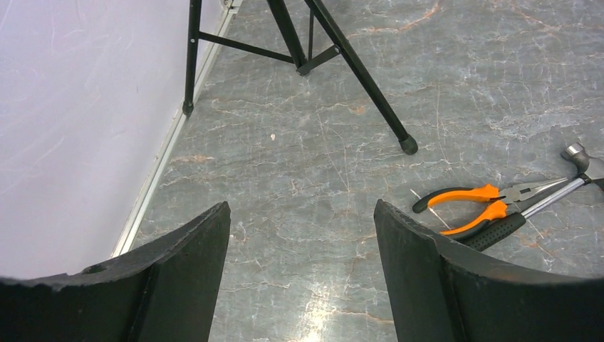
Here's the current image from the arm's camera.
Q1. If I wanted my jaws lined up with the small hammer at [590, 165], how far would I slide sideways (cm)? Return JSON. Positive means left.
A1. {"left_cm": -30.8}

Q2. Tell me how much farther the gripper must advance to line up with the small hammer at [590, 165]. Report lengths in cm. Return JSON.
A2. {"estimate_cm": 13.3}

